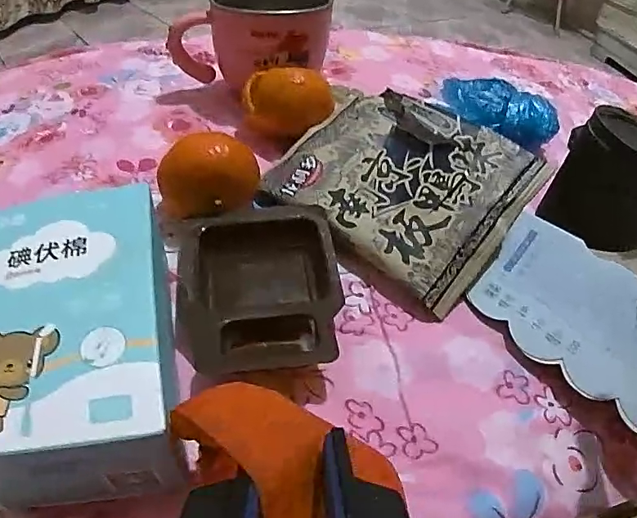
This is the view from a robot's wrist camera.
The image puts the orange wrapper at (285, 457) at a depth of 10.2 centimetres.
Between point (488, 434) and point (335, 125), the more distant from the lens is point (335, 125).
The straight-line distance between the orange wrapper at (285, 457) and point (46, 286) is 10.2 centimetres.
